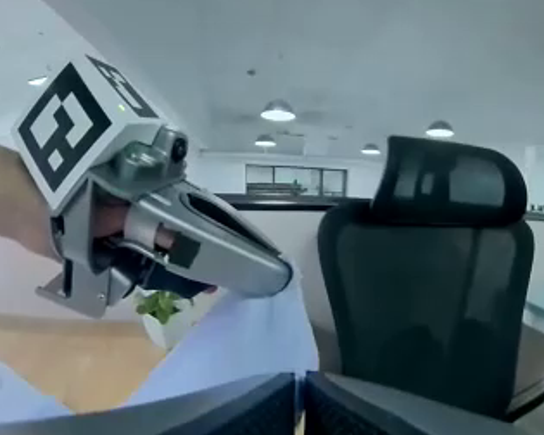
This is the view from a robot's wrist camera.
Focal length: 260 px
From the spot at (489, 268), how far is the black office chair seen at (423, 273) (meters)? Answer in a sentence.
The distance separating the spot at (489, 268) and the black office chair seen at (423, 273) is roughly 0.165 meters.
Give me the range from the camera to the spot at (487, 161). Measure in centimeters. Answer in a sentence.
Along the camera's viewing axis, the spot at (487, 161) is 42.8 centimeters out.
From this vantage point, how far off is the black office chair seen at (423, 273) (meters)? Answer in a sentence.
The z-distance from the camera to the black office chair seen at (423, 273) is 0.440 meters.
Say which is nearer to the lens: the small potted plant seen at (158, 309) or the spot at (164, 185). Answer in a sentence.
Of the small potted plant seen at (158, 309) and the spot at (164, 185), nearest the camera position is the spot at (164, 185).
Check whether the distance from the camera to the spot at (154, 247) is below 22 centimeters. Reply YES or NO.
YES
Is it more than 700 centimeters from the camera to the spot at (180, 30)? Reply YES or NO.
NO
